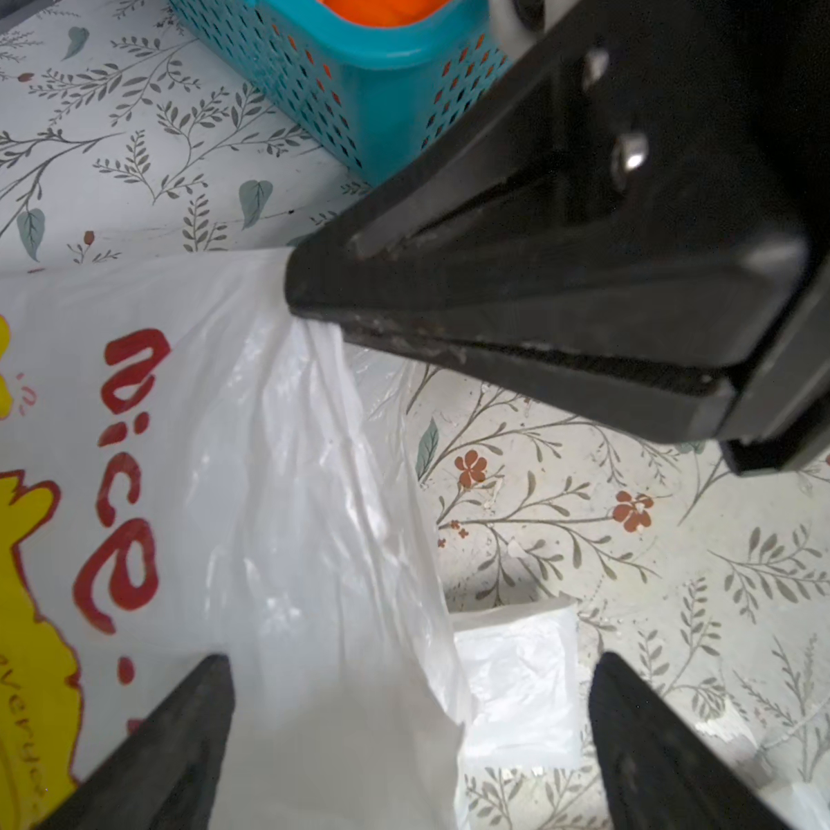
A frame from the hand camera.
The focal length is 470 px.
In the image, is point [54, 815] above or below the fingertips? below
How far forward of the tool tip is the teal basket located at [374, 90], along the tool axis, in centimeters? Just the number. 14.6
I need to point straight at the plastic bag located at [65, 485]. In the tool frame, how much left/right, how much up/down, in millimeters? left: 86 / up: 20
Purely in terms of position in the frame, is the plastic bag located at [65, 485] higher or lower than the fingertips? higher
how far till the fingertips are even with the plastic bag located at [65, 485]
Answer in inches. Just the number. 1.4
